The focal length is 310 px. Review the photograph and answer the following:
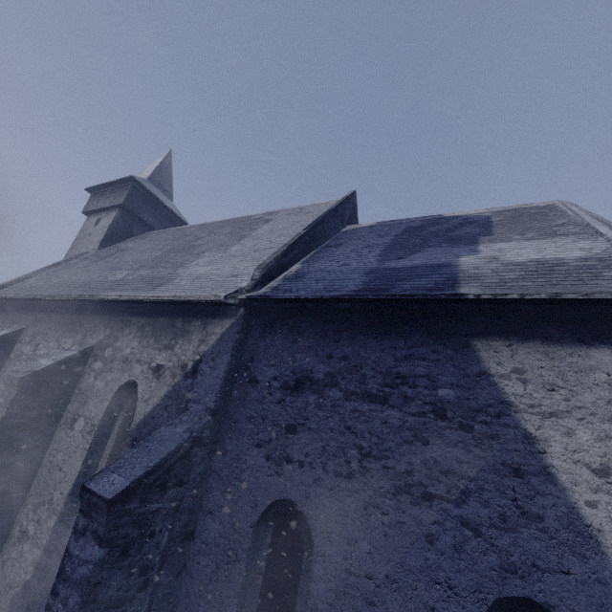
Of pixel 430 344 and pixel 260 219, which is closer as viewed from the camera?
pixel 430 344

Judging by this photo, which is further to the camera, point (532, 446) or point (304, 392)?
point (304, 392)

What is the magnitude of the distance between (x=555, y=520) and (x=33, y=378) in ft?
29.9

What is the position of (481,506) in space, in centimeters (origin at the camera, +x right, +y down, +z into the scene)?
(202, 230, 352)

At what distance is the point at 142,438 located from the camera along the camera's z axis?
18.7ft

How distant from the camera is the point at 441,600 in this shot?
3357mm

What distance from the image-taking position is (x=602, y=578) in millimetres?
2928

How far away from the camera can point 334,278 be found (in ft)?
20.0

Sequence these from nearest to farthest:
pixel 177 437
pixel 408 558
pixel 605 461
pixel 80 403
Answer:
pixel 605 461, pixel 408 558, pixel 177 437, pixel 80 403

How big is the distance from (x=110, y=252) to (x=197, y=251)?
693 centimetres

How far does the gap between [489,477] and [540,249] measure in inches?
156

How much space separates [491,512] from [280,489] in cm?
276

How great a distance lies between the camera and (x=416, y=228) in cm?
852

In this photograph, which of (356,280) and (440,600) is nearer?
(440,600)

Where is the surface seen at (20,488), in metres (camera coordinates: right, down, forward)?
(-5.96, 3.81, 6.39)

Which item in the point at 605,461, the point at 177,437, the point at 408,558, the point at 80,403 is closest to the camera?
the point at 605,461

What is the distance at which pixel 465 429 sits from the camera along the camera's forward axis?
12.7ft

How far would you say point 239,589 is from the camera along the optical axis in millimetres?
4293

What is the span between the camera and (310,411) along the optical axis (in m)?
4.86

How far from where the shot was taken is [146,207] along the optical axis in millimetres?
17359

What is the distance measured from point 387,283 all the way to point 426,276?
2.12ft

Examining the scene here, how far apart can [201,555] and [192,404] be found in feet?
7.43

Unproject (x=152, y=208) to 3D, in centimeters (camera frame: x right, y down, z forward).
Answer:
(-886, -561, 1767)
